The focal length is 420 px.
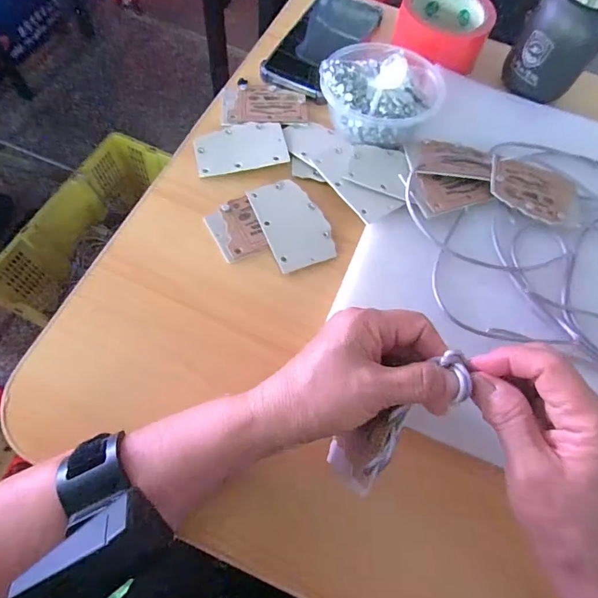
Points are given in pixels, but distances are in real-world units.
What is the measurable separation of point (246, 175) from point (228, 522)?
0.952ft

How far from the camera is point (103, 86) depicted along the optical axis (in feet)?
5.195

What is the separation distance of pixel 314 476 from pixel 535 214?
291mm

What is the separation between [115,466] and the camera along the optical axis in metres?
0.225

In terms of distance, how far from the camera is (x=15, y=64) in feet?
4.433

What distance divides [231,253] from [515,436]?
0.804 ft

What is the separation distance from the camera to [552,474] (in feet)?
0.685

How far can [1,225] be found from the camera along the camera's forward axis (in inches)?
50.50

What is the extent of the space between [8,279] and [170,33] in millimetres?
1267

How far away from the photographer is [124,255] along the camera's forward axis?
13.50 inches

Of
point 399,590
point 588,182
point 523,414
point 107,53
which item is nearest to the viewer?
point 523,414

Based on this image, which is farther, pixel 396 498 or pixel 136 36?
pixel 136 36

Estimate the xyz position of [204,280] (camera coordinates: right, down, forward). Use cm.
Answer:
(-7.9, -1.5, 34.6)

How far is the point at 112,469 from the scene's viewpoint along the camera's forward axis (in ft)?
0.734

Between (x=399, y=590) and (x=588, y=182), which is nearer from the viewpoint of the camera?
(x=399, y=590)

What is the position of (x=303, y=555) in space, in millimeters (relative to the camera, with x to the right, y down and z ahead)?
(3, 180, 288)

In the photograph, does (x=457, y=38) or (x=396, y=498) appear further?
(x=457, y=38)

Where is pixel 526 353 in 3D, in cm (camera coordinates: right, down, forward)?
(12.1, 2.9, 22.5)

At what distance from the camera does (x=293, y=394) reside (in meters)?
0.229

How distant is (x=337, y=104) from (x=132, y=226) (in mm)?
211

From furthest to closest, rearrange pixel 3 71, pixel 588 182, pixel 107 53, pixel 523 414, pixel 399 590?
pixel 107 53
pixel 3 71
pixel 588 182
pixel 399 590
pixel 523 414

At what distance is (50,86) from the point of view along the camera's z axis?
1.453 m

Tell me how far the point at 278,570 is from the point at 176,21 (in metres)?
1.885
